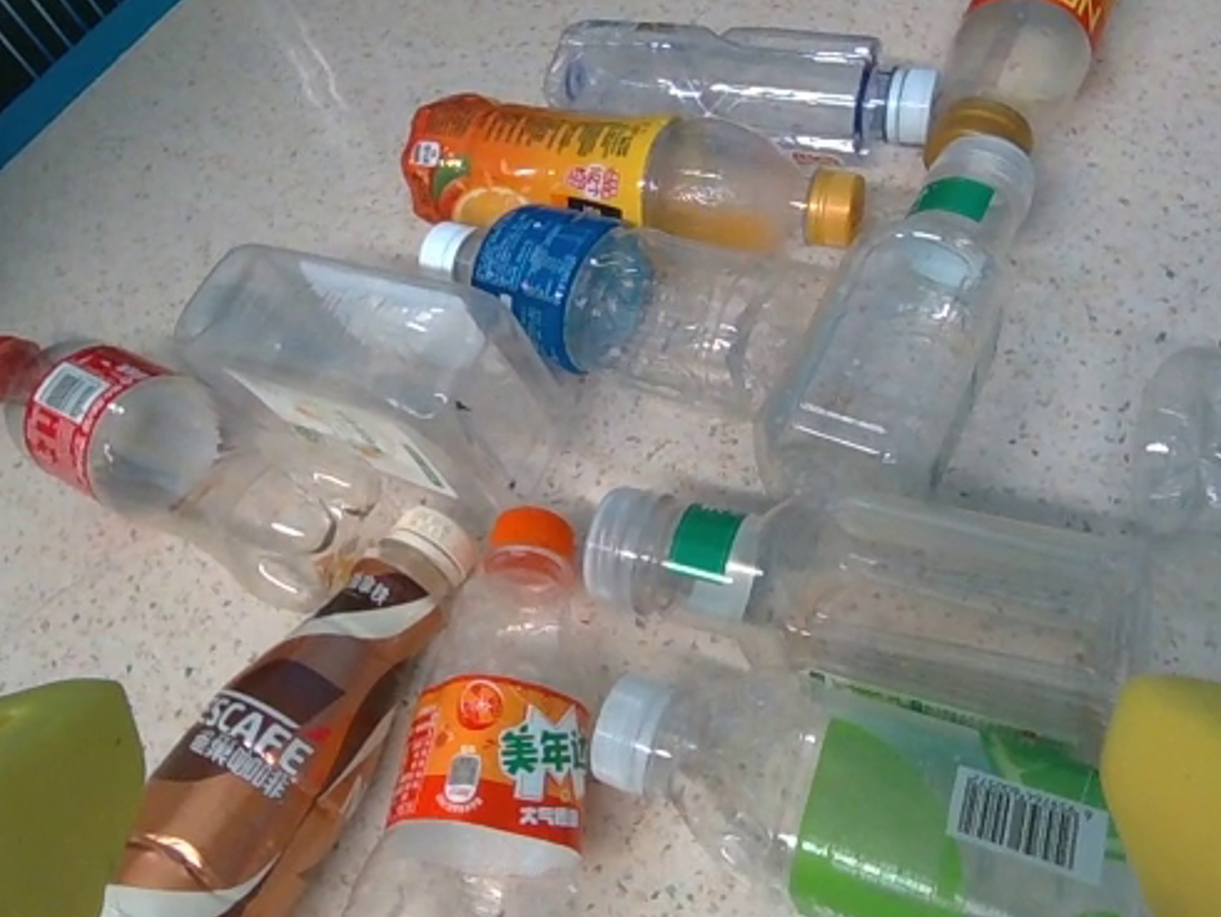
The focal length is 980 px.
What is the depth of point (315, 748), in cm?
29.4
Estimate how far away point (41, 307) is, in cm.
53.4
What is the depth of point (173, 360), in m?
0.481
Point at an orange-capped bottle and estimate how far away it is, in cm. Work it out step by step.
Position in the image: (1035, 21)
Endpoints: (967, 8), (1090, 57)
Span in the image = sqrt((1090 - 967)^2 + (57 - 8)^2) = 132 px
Physical span: about 5.5 cm
Distance = focal length * physical span / span in the image = 980 * 5.5 / 132 = 40.8 cm
